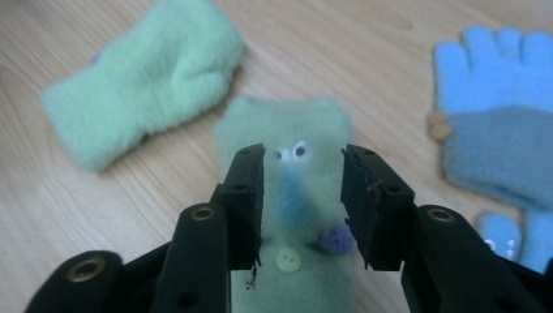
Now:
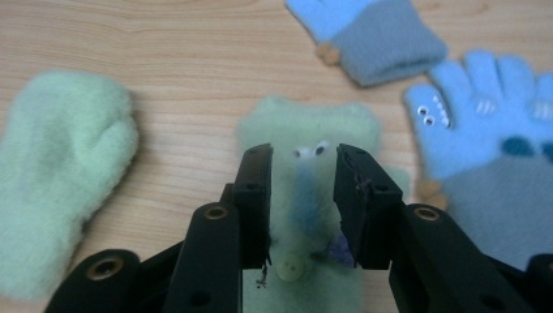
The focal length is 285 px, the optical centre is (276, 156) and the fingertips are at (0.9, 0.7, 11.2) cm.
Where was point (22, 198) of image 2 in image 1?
[117, 88]
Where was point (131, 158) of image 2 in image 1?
[209, 107]
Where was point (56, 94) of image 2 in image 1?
[189, 18]
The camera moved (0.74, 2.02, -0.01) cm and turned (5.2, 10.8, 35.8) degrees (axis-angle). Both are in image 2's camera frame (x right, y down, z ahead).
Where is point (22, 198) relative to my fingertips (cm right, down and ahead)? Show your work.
In image 1: (117, 88)
Lens distortion: small
With the camera's turn undone = (117, 88) rotated by (-5.2, -10.8, -35.8) degrees = (37, 243)
Disparity in y = 243 - 198 = 45 px
Pixels from centre = 243 - 156 = 87 px
Depth = (focal length * move down - pixels from centre * move ahead) / disparity = (285 * 2.02 - 87 * (-0.01)) / 45 = (575.7 - (-0.87)) / 45 = 576.57 / 45 = 12.8 cm
Right of the camera = (x - centre x) * depth / focal length = (22 - 276) * 12.8 / 285 = -11.4 cm
Down from the camera = (y - centre y) * depth / focal length = (198 - 156) * 12.8 / 285 = 1.9 cm
Offset = (right, down, depth) - fingertips = (-11.4, 1.9, 12.8) - (0.9, 0.7, 11.2) = (-12.3, 1.2, 1.6) cm
If I closed now, would that point be between the fingertips? no
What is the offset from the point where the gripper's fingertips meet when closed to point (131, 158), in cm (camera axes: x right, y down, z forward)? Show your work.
In image 1: (209, 107)
Lens distortion: small
With the camera's turn undone = (209, 107) rotated by (-5.2, -10.8, -35.8) degrees = (143, 198)
Disparity in y = 198 - 158 = 40 px
Pixels from centre = 198 - 156 = 42 px
Depth = (focal length * move down - pixels from centre * move ahead) / disparity = (285 * 2.02 - 42 * (-0.01)) / 40 = (575.7 - (-0.42)) / 40 = 576.12 / 40 = 14.4 cm
Right of the camera = (x - centre x) * depth / focal length = (131 - 276) * 14.4 / 285 = -7.3 cm
Down from the camera = (y - centre y) * depth / focal length = (158 - 156) * 14.4 / 285 = 0.1 cm
Offset = (right, down, depth) - fingertips = (-7.3, 0.1, 14.4) - (0.9, 0.7, 11.2) = (-8.2, -0.6, 3.2) cm
If I closed now, would that point be between the fingertips? no
